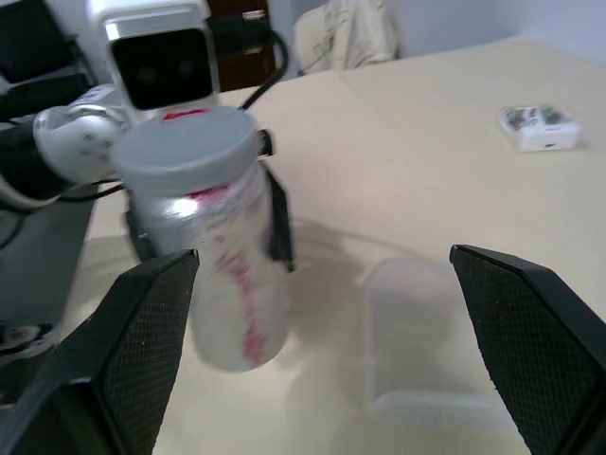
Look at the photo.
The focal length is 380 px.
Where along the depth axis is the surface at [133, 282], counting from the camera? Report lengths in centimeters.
I'd estimate 7.3 cm.
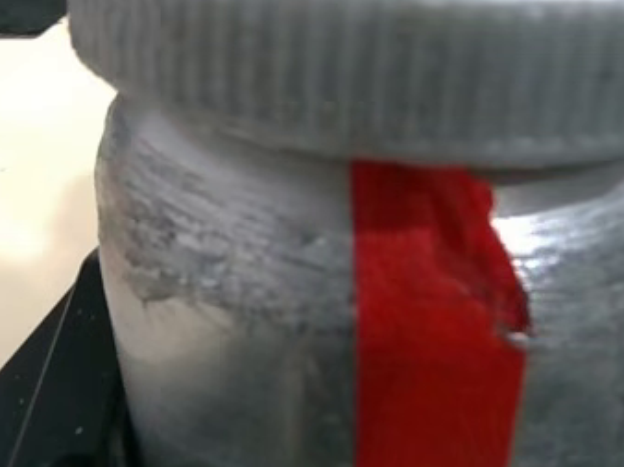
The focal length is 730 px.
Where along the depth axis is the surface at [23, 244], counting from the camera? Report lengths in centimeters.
I'd estimate 33.8 cm.
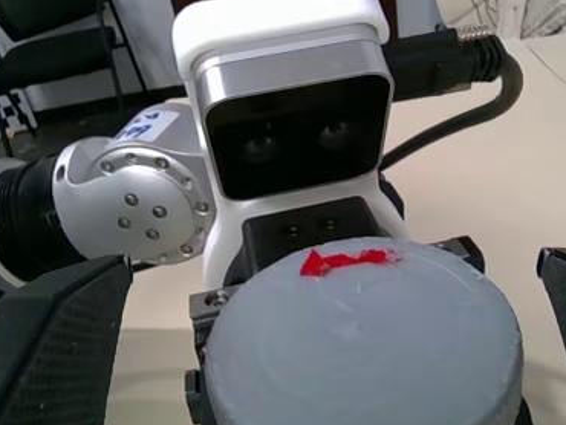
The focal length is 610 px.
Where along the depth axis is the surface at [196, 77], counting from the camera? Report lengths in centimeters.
I'd estimate 12.7 cm.
